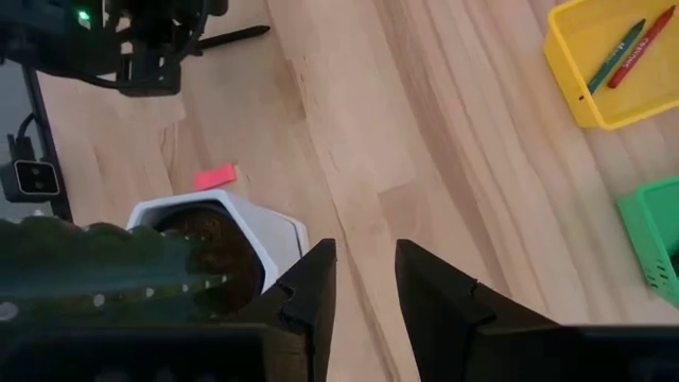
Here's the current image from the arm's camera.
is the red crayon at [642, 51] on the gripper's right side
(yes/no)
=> yes
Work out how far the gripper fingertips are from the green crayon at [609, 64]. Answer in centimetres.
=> about 35.7 cm
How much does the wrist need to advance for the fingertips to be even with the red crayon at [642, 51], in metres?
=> about 0.250 m
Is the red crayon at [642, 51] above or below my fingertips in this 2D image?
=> above
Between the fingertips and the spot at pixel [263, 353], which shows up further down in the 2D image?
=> the spot at pixel [263, 353]
